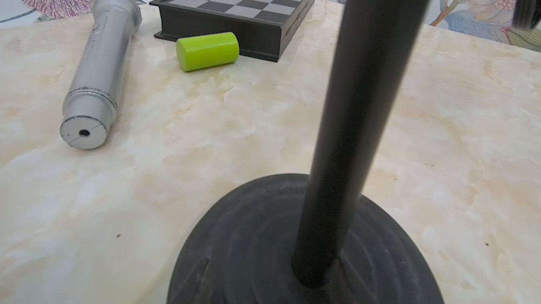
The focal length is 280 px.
Q1. What's the biggest dimension of the green cylinder seen at column 205, row 51? Roughly is fine.
A1. 0.06 m

Q2. How wide is the green cylinder seen at column 205, row 51 from the gripper's point of view? Roughly is fine.
A2. 0.03 m

